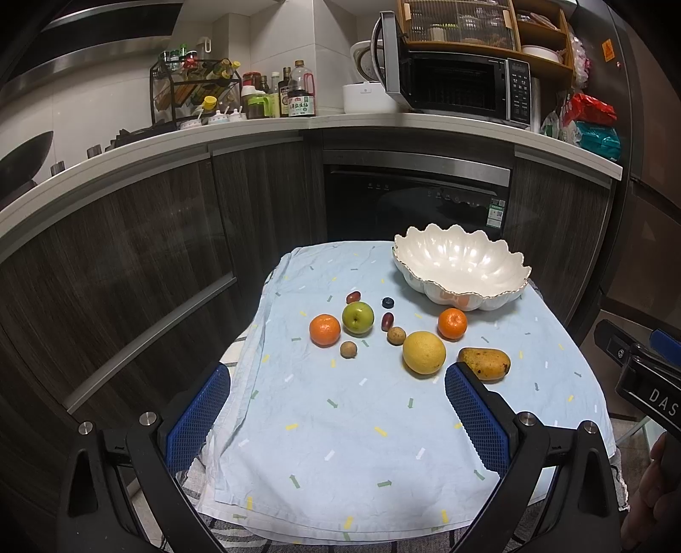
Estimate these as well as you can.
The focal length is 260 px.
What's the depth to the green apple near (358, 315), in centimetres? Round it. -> about 37cm
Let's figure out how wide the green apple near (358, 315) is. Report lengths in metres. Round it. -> about 0.05m
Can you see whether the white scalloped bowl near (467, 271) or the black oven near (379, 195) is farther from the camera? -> the black oven
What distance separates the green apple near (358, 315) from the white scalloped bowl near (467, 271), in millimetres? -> about 302mm
